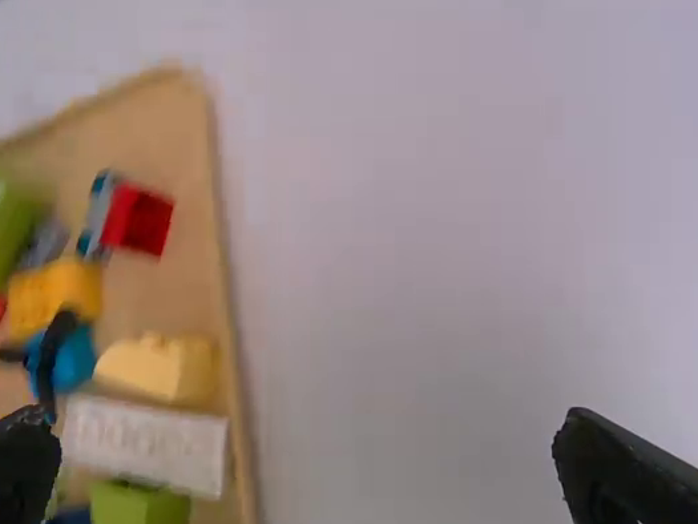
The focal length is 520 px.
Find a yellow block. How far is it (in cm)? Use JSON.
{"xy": [68, 282], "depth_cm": 27.3}
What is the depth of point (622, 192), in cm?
18.8
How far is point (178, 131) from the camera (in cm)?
27.9
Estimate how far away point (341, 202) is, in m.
0.24
